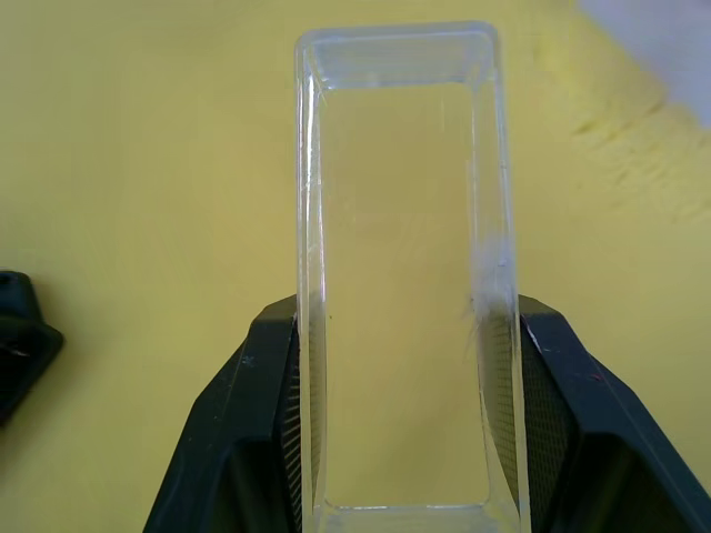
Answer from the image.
Operator: What's the distance from my viewpoint to the surface at x=621, y=97?
1) 199 mm
2) 49 mm
3) 401 mm
4) 98 mm
Robot: 1
Operator: Tell me the distance from the camera to the surface at x=638, y=198.
1) 509 mm
2) 186 mm
3) 308 mm
4) 843 mm
Robot: 2
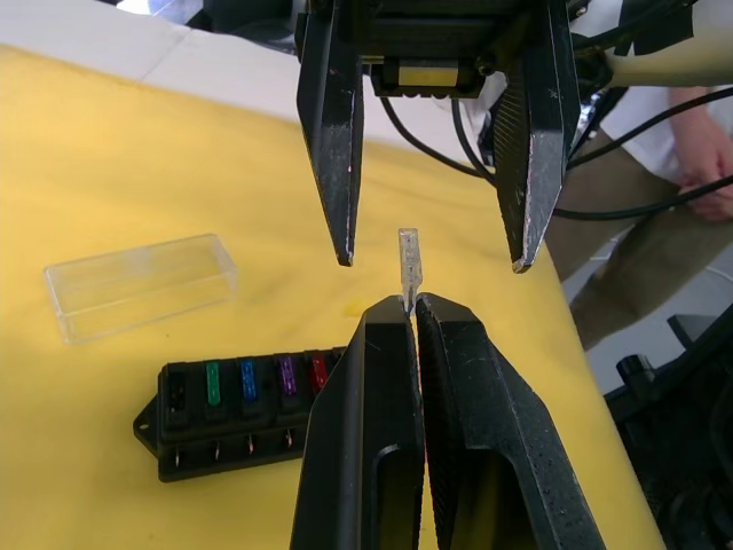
Operator: What's the distance from my viewpoint to the small pale translucent fuse located at x=408, y=259?
1) 97 mm
2) 208 mm
Robot: 1
Operator: Tell me the distance from the camera to the surface at x=680, y=281.
1) 563 mm
2) 898 mm
Robot: 2
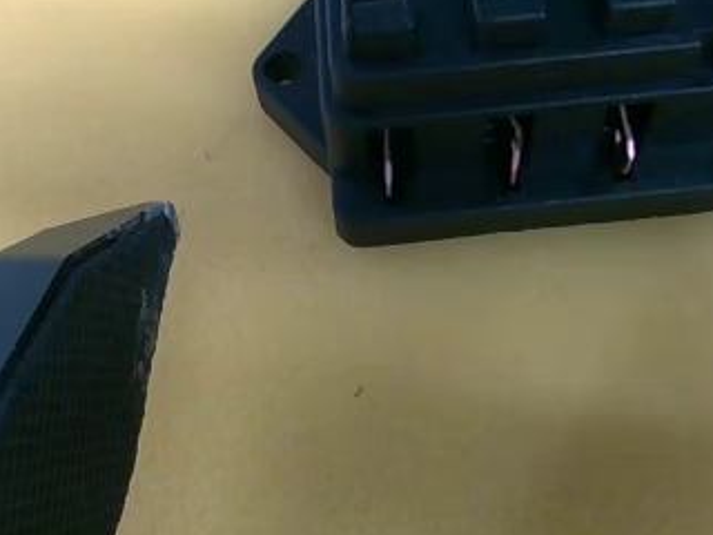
Operator: What's the distance from my viewpoint to the black fuse box located at x=680, y=56?
1) 106 mm
2) 63 mm
Robot: 1
Operator: Tell me the distance from the camera to the surface at x=567, y=195.
1) 250 mm
2) 119 mm
Robot: 2
